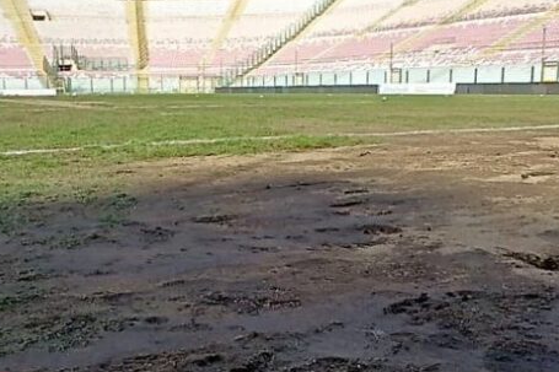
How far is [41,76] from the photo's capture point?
42.3 m

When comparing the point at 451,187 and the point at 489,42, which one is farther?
the point at 489,42

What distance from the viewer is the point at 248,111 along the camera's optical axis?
1762 centimetres

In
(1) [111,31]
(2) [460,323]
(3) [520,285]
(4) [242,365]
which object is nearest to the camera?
(4) [242,365]

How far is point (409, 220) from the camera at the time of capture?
14.3ft

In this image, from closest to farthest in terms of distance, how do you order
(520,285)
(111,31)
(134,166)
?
(520,285) → (134,166) → (111,31)

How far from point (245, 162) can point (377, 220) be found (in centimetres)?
286

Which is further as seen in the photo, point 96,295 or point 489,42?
point 489,42

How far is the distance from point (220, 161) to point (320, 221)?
292 cm

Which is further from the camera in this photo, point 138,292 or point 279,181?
point 279,181

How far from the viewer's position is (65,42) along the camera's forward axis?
4740 cm

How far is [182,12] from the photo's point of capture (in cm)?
5244

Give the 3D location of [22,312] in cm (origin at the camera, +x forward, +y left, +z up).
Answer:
(260, 98, -48)

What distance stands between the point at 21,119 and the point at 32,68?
31.1 meters

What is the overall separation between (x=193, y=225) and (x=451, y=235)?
1.48m

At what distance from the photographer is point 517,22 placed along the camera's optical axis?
124ft

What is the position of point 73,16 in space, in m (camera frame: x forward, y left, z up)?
(49.88, 14.76, 12.05)

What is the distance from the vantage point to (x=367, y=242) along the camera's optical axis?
3801 millimetres

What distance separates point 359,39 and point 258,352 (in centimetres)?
4364

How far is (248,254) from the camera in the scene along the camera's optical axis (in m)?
3.55

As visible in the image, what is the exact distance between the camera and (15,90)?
3977 cm

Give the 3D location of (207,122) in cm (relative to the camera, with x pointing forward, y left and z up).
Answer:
(1317, 137, 118)

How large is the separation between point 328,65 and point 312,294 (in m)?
40.8
